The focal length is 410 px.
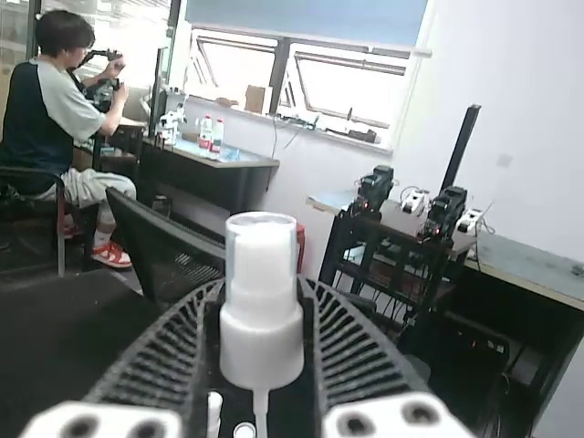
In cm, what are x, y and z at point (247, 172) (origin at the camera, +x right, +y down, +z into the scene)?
(-21.9, -25.0, 234.5)

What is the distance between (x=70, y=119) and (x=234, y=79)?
1.13 m

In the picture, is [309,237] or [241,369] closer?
[241,369]

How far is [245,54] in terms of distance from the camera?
98.54 inches

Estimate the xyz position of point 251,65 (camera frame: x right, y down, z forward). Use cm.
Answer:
(-20.9, -90.5, 248.6)

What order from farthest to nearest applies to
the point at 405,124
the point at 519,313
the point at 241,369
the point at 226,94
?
the point at 226,94 > the point at 405,124 > the point at 519,313 > the point at 241,369

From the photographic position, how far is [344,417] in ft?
0.25

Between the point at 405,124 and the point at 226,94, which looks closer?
the point at 405,124

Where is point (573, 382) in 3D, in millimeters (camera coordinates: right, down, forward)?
(980, 569, 1404)

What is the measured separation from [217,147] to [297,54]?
0.68 m

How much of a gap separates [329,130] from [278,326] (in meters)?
2.16

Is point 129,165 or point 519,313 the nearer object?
point 519,313

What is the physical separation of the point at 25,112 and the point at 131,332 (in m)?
1.44

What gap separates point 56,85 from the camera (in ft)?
5.38

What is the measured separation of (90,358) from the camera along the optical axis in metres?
0.56

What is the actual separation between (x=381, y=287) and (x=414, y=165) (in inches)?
30.74

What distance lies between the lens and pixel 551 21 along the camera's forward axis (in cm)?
157.7

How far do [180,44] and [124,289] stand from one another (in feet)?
7.59

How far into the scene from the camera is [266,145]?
244.0 centimetres

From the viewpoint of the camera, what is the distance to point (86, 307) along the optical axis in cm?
65.4

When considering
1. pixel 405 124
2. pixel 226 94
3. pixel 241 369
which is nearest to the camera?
pixel 241 369

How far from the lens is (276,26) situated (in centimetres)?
232.7

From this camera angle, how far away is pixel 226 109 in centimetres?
258.5
